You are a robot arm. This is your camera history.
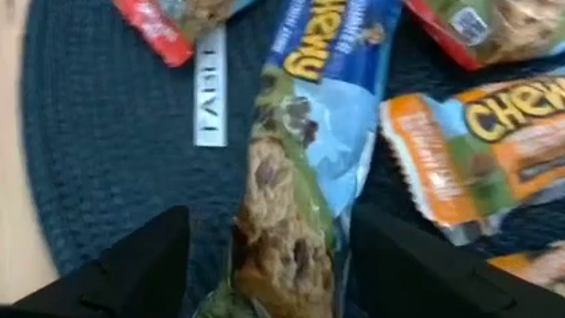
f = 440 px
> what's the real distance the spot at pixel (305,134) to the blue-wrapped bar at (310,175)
1.1cm
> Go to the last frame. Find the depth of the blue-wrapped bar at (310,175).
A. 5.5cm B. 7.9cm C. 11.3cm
C
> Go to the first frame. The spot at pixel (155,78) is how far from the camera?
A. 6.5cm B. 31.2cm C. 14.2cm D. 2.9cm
C
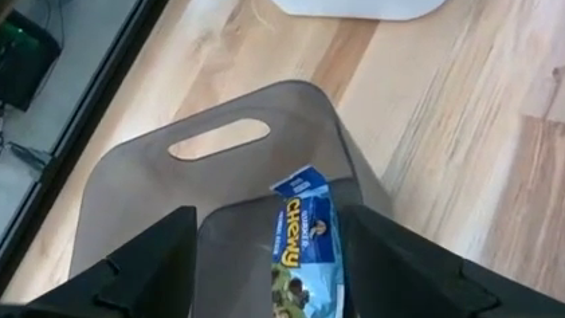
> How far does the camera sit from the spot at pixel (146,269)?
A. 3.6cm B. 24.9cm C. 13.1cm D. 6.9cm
D
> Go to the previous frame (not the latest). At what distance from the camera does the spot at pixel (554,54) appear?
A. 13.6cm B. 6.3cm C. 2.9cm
A
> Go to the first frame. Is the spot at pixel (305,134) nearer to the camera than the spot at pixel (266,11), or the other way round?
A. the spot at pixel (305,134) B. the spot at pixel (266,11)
A
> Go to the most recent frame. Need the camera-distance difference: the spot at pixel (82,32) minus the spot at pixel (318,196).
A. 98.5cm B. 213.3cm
B
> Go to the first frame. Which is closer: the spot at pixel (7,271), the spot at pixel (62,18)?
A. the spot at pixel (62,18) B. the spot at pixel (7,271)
B
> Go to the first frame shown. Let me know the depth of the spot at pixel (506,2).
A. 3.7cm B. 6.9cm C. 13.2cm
C
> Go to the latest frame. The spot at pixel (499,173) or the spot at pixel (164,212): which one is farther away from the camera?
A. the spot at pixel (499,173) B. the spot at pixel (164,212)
B
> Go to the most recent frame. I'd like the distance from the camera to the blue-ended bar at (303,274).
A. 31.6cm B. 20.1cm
B
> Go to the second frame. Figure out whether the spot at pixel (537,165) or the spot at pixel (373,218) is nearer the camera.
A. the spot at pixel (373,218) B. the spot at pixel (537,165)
A
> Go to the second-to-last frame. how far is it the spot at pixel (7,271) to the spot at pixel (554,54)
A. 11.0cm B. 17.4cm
B
